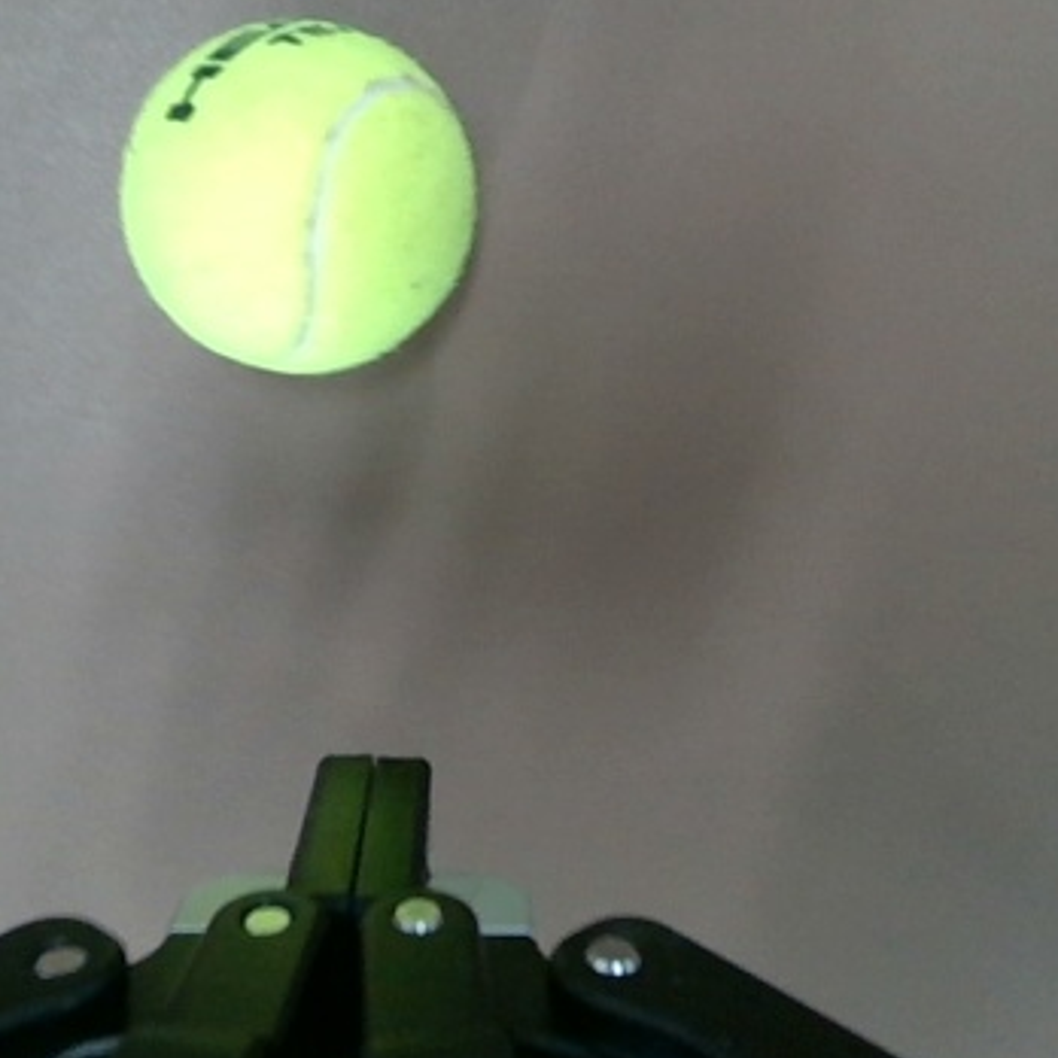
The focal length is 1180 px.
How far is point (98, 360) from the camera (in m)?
0.252
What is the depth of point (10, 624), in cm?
25.6
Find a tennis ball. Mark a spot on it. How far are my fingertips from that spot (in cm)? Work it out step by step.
Where the fingertips would meet: pixel (370, 823), depth ≈ 16.4 cm
Tennis ball: pixel (296, 196), depth ≈ 19.7 cm
Forward = object depth − fingertip depth = 19.7 − 16.4 = 3.3 cm
Right of the fingertips ≈ -1.4 cm
Down from the fingertips ≈ -9.3 cm
Straight-line distance = √(forward² + right² + down²) = √(3.3² + (-1.4)² + (-9.3)²) = 10.0 cm
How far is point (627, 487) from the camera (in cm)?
26.9
